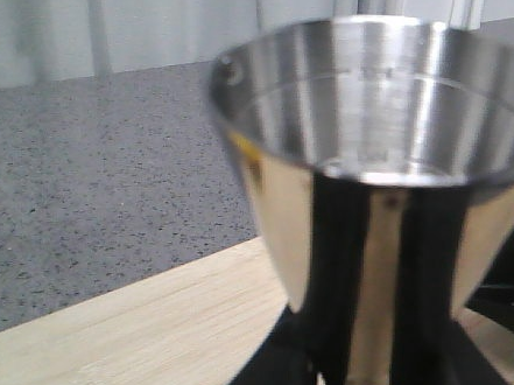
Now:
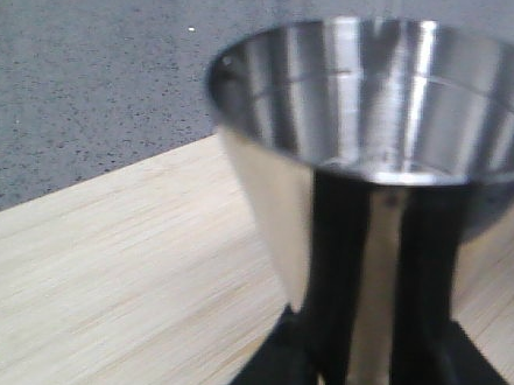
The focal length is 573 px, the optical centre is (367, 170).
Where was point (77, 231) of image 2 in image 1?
[178, 312]
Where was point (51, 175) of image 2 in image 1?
[152, 256]
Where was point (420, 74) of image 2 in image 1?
moved
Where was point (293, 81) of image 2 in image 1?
moved
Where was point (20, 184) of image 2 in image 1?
[124, 264]
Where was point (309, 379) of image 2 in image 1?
on the gripper
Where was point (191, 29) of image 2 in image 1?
hidden
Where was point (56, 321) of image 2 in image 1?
out of view
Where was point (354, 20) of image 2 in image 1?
moved
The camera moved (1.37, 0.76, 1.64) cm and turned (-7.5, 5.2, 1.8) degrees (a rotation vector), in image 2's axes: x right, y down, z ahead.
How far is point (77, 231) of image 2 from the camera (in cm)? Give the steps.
Match in image 1: (178, 312)
Lens distortion: small
With the camera's turn undone = (178, 312) rotated by (7.5, -5.2, -1.8) degrees = (127, 245)
Parallax in x = 127 − 77 = 50 px
Pixels from centre = 127 − 367 = -240 px
Depth = (focal length × move right − pixels from centre × move ahead) ÷ parallax = (573 × 1.37 − (-240) × 1.64) ÷ 50 = (785.01 − (-393.6)) ÷ 50 = 1178.61 ÷ 50 = 23.6 cm
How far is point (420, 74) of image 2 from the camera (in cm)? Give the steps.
Match in image 1: it moved, so can't triangulate
Estimated depth ≈ 11.3 cm
